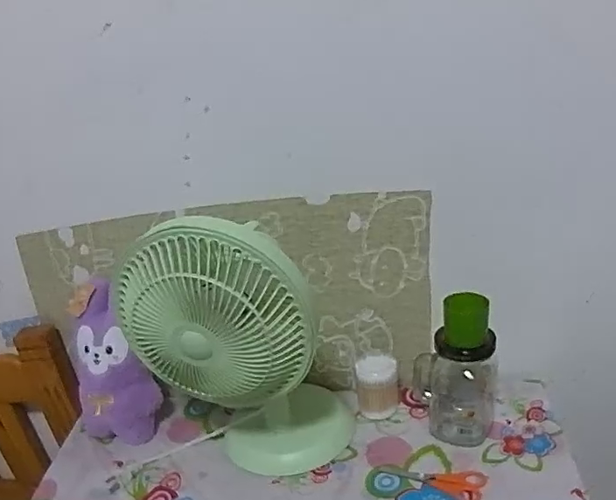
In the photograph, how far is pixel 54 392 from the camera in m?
0.77

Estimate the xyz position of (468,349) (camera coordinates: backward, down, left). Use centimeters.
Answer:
(-56.8, 10.8, -17.7)

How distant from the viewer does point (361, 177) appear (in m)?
0.66

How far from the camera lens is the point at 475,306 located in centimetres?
56.1

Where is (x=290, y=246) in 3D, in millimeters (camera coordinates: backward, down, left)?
(-702, -5, 22)

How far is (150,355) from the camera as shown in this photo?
54.6 cm

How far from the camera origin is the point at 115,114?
2.152 feet

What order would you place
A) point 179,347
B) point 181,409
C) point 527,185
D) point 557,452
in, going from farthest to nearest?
point 181,409 → point 527,185 → point 557,452 → point 179,347

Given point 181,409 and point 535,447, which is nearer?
point 535,447

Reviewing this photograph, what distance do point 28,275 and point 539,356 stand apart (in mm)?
778

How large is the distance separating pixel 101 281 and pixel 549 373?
0.67 m

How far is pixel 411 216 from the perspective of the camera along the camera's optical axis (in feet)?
2.20

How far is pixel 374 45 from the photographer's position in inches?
23.59

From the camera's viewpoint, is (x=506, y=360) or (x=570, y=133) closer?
(x=570, y=133)

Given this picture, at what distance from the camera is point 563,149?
614 mm

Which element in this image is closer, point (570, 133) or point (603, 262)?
point (570, 133)

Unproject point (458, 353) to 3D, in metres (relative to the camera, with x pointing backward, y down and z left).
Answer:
(-0.570, 0.113, -0.165)

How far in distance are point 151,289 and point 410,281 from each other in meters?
0.35

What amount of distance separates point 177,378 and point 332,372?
28.6 centimetres

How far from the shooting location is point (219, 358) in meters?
0.51

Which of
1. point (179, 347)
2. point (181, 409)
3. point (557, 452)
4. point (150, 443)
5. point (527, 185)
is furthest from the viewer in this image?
point (181, 409)

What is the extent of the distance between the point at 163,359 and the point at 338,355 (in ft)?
0.96

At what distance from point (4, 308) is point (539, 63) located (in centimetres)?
84.0
